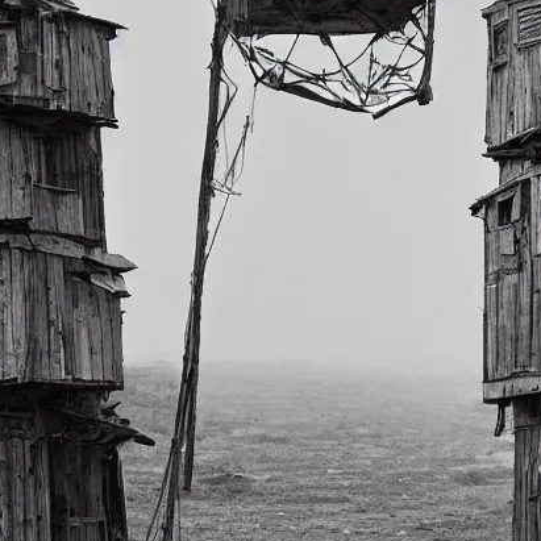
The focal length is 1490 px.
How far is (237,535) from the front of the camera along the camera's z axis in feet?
139

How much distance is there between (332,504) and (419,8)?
2377 centimetres

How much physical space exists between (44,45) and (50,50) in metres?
0.16

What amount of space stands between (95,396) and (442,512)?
21.7 metres

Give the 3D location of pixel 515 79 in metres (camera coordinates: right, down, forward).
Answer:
(3.96, -3.08, 23.96)

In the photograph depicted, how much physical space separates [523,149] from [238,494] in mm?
29190

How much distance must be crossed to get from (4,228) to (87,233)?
5.85ft

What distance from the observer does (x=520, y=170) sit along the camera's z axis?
24.1 meters

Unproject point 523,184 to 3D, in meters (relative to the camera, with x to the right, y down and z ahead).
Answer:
(3.90, -1.32, 22.90)

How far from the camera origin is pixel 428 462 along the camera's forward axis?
6509cm

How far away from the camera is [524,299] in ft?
74.8

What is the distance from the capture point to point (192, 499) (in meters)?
50.0

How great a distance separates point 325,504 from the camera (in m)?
49.4

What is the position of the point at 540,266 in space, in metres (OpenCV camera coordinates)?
(4.10, -0.06, 22.57)

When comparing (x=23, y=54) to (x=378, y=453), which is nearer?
(x=23, y=54)

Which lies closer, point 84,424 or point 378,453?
point 84,424

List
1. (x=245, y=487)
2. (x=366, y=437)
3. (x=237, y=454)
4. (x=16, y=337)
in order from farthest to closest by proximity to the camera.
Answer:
1. (x=366, y=437)
2. (x=237, y=454)
3. (x=245, y=487)
4. (x=16, y=337)

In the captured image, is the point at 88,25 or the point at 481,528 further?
the point at 481,528

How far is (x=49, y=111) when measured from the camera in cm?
2825

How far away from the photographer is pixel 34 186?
28.4 meters

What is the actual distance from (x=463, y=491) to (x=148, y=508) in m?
13.7

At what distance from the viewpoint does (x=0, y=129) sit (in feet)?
92.7

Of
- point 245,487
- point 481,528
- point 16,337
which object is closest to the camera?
point 16,337
